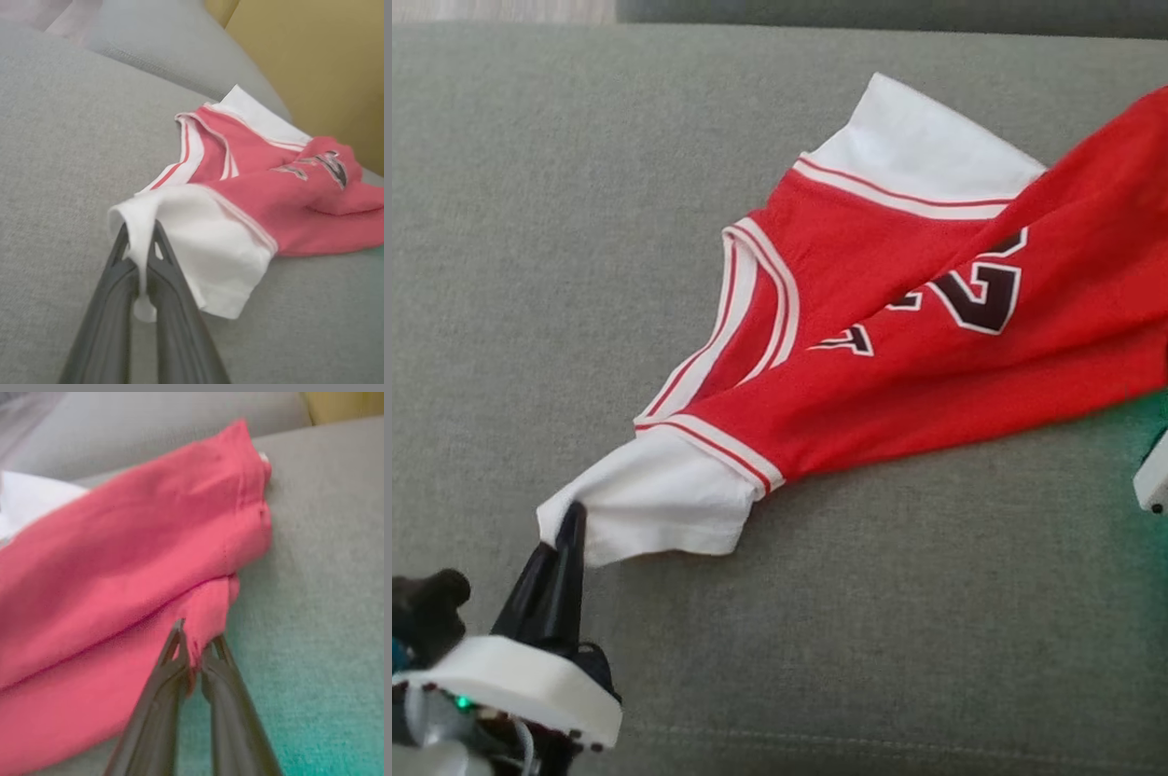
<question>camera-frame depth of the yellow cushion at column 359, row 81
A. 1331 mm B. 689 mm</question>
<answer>B.</answer>
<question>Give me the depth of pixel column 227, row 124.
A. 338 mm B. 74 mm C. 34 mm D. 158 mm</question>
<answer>A.</answer>
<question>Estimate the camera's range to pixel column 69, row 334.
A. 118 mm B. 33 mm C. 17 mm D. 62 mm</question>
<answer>A.</answer>
